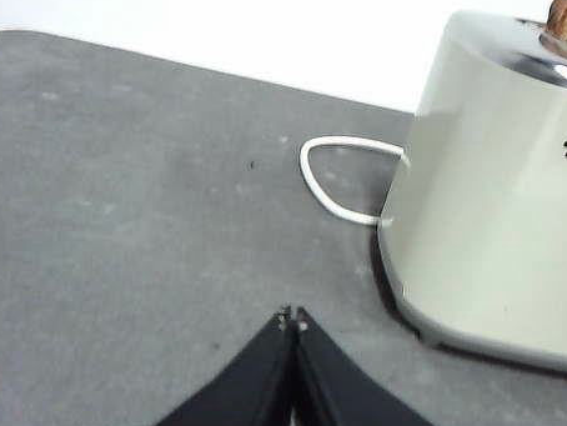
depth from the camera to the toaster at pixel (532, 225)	30 cm
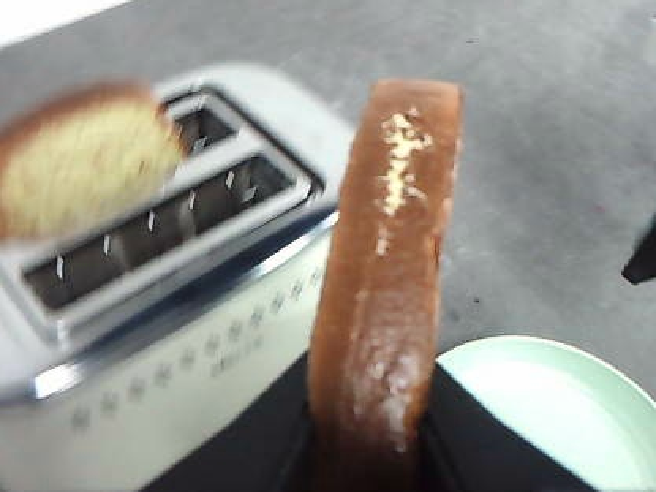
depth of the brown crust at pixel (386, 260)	10 cm
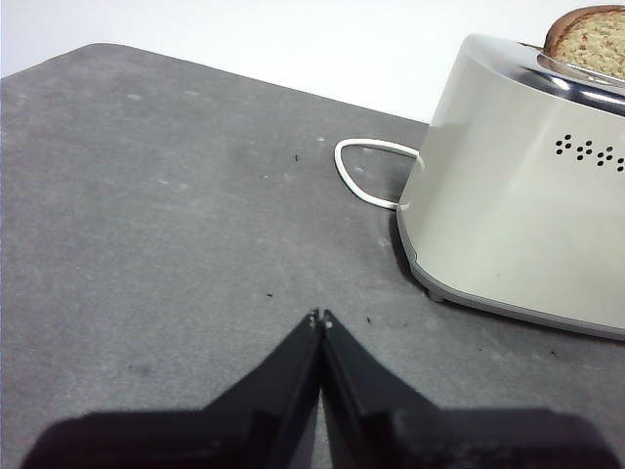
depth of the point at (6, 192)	35 cm
